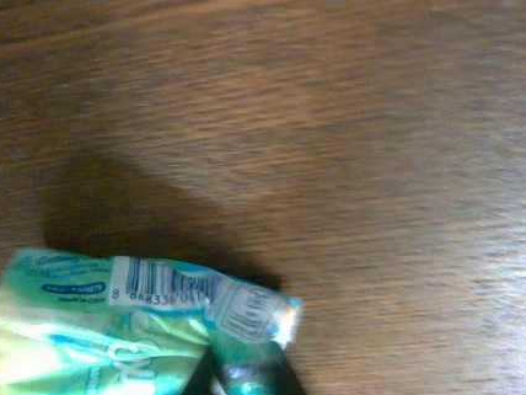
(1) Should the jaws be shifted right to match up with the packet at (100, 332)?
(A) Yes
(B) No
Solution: (B)
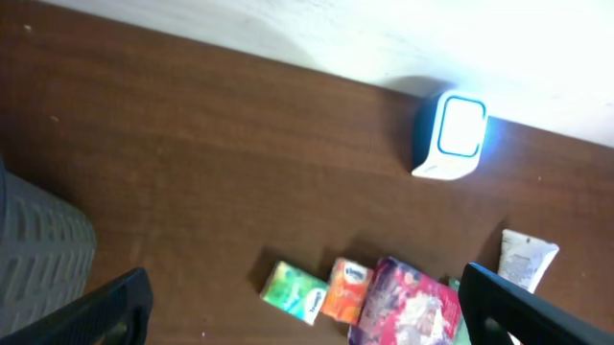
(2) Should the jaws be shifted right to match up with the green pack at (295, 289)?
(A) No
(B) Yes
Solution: (A)
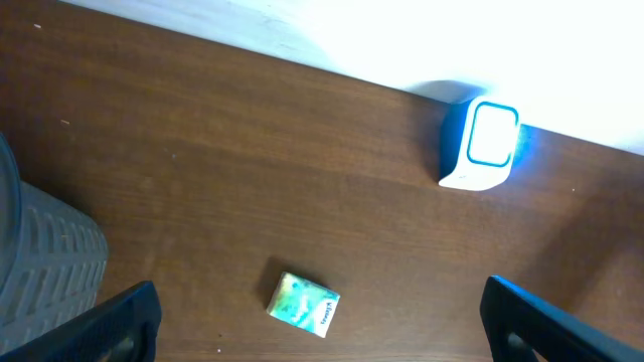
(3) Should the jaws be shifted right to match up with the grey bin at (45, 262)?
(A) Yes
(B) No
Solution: (B)
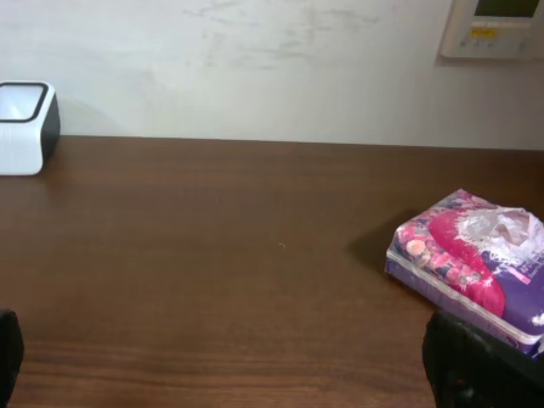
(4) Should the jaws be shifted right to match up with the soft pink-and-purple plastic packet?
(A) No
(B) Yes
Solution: (B)
